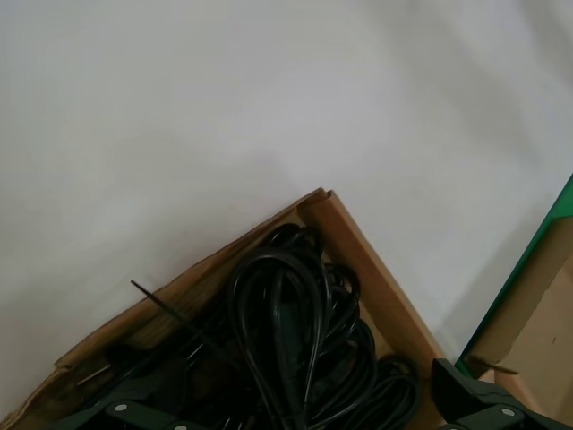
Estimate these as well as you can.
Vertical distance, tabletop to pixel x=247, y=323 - 51 mm
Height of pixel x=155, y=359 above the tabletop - 33 mm
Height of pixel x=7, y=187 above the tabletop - 0 mm
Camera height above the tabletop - 251 mm
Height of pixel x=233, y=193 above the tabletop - 0 mm
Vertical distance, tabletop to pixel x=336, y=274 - 23 mm
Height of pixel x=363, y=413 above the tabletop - 23 mm
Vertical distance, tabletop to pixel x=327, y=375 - 20 mm
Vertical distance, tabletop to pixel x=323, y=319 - 60 mm
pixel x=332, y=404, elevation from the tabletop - 27 mm
